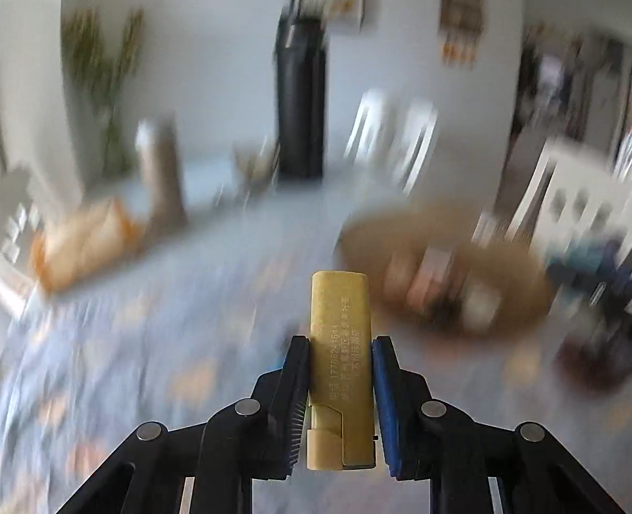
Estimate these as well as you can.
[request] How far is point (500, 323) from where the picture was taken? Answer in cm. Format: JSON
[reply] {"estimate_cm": 34}
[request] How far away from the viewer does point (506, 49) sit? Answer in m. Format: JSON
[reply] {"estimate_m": 1.18}
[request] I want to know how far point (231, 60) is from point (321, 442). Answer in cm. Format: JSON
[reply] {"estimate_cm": 107}
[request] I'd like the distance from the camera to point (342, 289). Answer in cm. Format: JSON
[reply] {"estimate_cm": 13}
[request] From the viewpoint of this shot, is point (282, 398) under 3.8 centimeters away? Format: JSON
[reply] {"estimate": false}
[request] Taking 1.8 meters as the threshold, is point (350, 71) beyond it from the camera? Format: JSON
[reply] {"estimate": false}
